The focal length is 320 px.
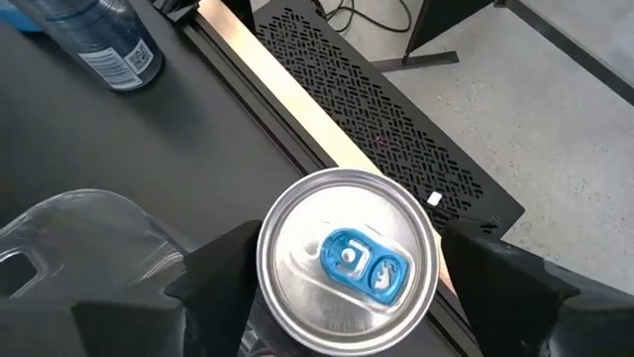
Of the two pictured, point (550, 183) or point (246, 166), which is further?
point (550, 183)

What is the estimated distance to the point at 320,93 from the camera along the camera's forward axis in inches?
22.41

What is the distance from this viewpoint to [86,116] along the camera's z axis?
24.3cm

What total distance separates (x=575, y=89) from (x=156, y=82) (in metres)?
1.487

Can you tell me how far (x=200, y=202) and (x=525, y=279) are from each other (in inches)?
8.01

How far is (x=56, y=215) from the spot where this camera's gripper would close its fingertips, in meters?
0.114

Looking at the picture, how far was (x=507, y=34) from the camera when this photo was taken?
1281 mm

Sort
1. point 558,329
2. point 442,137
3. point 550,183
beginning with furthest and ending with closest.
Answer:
point 550,183, point 442,137, point 558,329

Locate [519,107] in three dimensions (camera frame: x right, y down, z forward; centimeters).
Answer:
(73.9, -27.1, 119.5)

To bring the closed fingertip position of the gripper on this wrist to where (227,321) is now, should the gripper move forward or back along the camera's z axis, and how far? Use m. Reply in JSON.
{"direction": "back", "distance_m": 0.032}

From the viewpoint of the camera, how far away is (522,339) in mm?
69

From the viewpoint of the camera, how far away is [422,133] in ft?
1.792

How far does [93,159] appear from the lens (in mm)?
234

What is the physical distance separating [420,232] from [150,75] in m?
0.239

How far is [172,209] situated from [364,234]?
175 millimetres

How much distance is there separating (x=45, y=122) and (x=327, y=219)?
0.866ft

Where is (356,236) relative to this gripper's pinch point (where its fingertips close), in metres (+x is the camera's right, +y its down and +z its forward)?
(-0.001, -0.003, -0.018)

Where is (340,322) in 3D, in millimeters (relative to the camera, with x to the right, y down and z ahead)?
(5, 39, 87)

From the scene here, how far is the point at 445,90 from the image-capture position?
121.0 centimetres

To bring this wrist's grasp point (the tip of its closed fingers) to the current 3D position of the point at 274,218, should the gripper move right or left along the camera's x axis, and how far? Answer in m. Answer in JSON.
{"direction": "left", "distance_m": 0.024}

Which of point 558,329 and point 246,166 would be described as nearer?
point 558,329

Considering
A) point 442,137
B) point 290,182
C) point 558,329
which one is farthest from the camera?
point 442,137

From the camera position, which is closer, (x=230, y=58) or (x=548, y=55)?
(x=230, y=58)

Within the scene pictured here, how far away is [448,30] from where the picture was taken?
1.281m

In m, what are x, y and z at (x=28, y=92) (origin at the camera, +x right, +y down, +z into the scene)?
(-0.229, -0.068, 0.248)

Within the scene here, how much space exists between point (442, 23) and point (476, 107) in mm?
330

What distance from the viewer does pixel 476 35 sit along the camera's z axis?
1.275 m
